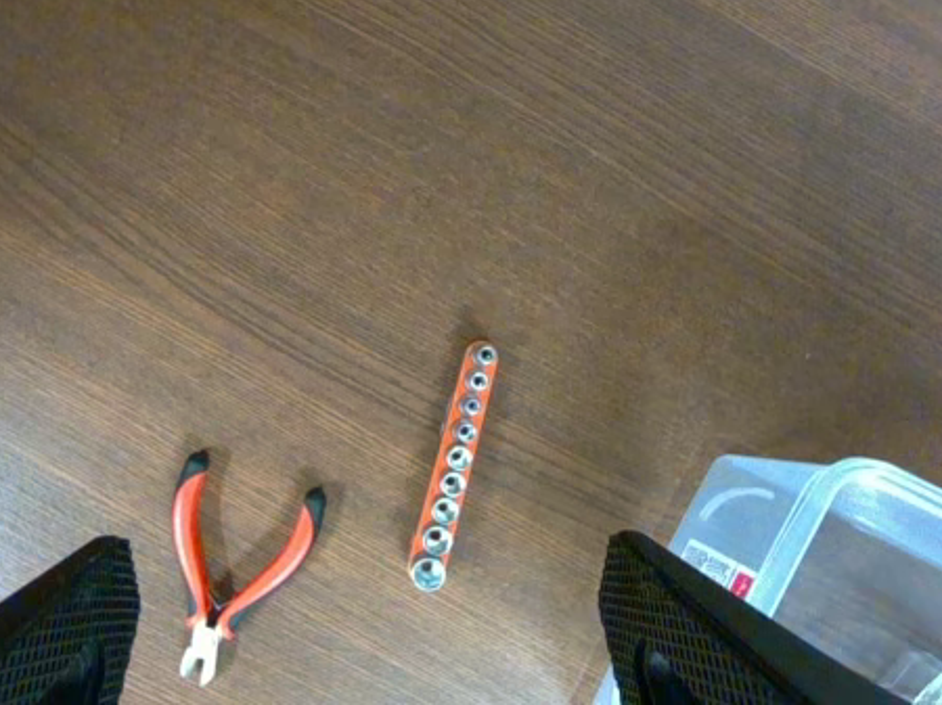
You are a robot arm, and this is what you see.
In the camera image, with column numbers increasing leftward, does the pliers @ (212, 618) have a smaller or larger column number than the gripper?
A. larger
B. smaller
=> A
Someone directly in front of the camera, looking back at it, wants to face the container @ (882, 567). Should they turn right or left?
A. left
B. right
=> A
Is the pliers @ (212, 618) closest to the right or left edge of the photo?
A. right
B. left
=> B
